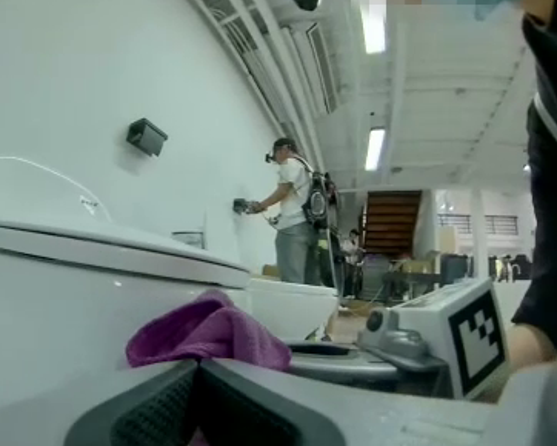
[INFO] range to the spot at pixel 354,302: 481.9 cm
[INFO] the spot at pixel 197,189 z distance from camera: 147.1 cm
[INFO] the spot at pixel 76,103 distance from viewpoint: 65.6 cm
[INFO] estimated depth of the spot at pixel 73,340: 8.7 cm
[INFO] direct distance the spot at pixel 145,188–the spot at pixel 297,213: 100.7 cm
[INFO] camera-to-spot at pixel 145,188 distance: 103.0 cm
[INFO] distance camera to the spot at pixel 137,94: 97.8 cm
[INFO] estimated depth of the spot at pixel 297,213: 165.1 cm
